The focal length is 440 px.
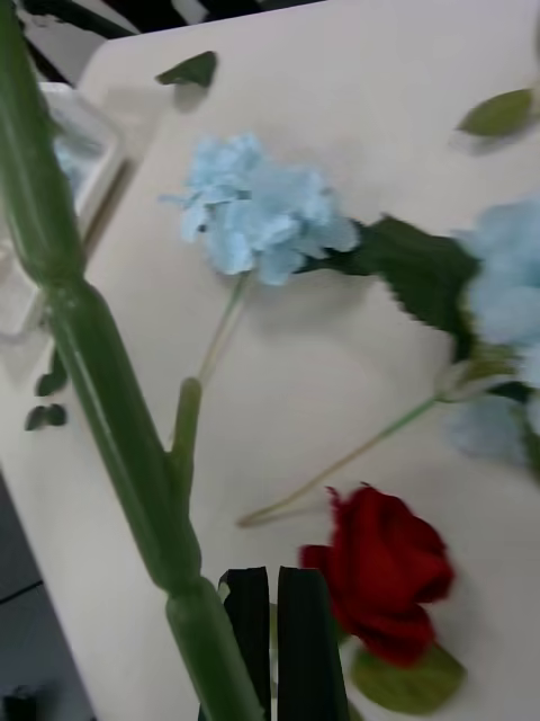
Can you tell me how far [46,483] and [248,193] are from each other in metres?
0.456

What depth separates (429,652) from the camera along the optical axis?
0.797 feet

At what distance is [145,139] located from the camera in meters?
0.661

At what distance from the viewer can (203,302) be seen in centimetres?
46.6

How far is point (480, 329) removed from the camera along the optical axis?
183 mm

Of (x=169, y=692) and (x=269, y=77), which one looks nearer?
(x=169, y=692)

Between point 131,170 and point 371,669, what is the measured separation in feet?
2.210

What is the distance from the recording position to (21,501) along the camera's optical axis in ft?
1.959

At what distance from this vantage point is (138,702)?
0.373 meters

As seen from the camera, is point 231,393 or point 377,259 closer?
point 377,259

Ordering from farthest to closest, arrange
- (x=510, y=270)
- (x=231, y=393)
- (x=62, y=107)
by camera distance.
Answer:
(x=62, y=107)
(x=231, y=393)
(x=510, y=270)

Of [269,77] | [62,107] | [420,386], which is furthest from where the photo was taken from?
[62,107]

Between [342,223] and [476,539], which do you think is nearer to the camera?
[476,539]

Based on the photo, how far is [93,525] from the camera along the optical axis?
0.481 metres

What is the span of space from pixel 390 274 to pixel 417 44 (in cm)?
28.5

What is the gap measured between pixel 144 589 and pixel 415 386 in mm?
306

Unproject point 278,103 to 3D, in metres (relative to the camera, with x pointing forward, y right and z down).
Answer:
(0.481, 0.015, -0.284)

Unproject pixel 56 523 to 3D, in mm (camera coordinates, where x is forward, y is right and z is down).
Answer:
(528, -250, 194)

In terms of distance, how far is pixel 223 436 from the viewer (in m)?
0.395

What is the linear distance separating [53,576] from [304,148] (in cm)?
54.1

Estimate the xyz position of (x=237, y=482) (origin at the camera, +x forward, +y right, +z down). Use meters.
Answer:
(0.371, -0.022, 0.101)

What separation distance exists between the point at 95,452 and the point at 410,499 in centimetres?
37.4

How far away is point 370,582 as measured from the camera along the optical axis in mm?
219
